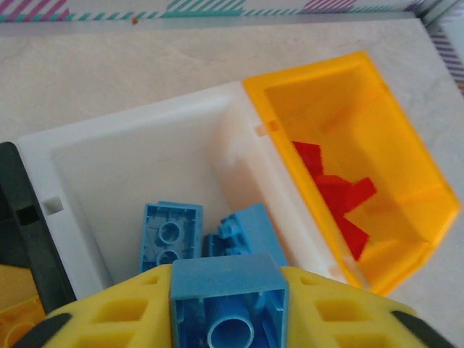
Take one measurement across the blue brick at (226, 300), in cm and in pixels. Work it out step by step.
True span ≈ 3.1 cm
Opposite edges: (170, 300), (287, 300)
Span in the image = 287 − 170 = 117 px
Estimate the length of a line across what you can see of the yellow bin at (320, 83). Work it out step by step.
True span ≈ 17.9 cm
Opposite edges: (309, 65), (417, 269)
Span in the image = √((417 − 309)² + (269 − 65)²) = 231 px
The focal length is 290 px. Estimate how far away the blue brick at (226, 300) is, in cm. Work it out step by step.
Distance = focal length × true span ÷ span in the image = 290 × 3.1 ÷ 117 = 7.7 cm
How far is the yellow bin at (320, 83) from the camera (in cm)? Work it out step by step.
Distance = focal length × true span ÷ span in the image = 290 × 17.9 ÷ 231 = 22.5 cm
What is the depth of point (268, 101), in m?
0.174
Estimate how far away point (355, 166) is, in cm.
26.2
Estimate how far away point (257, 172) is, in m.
0.176
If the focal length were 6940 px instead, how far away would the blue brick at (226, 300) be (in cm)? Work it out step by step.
Distance = focal length × true span ÷ span in the image = 6940 × 3.1 ÷ 117 = 183.9 cm
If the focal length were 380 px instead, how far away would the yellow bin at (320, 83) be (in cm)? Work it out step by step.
Distance = focal length × true span ÷ span in the image = 380 × 17.9 ÷ 231 = 29.4 cm
